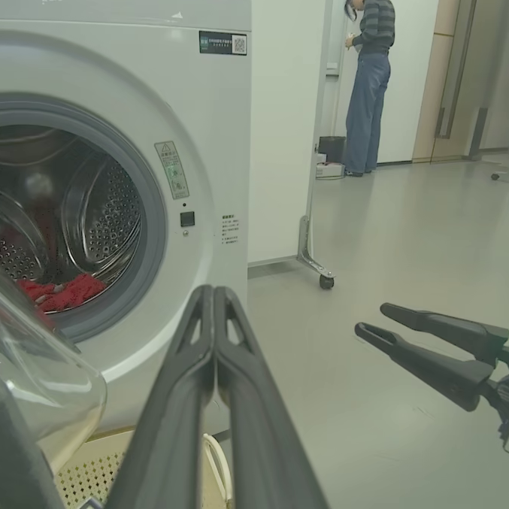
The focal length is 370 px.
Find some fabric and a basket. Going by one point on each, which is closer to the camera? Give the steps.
Fabric: at (365, 109), depth ≈ 276.6 cm
Basket: at (84, 477), depth ≈ 53.9 cm
Comparison: 53.9 < 276.6
Closer to the camera: basket
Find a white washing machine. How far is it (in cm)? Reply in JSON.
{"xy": [44, 83], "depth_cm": 38.7}
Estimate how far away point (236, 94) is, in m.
0.46
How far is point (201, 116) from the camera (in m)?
0.45
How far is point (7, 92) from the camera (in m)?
0.38
